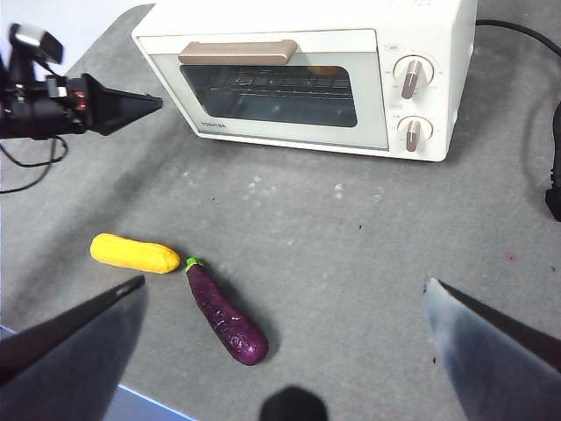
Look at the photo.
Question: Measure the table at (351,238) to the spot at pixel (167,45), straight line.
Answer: ~12.4 inches

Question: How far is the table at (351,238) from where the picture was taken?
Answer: ~18.3 inches

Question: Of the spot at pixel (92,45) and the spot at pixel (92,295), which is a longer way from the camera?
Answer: The spot at pixel (92,45)

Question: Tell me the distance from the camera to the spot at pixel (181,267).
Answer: ~20.0 inches

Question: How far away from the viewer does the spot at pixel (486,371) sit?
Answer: ~3.9 inches

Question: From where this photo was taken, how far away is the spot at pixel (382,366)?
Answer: ~14.9 inches

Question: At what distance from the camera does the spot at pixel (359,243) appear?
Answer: ~18.1 inches

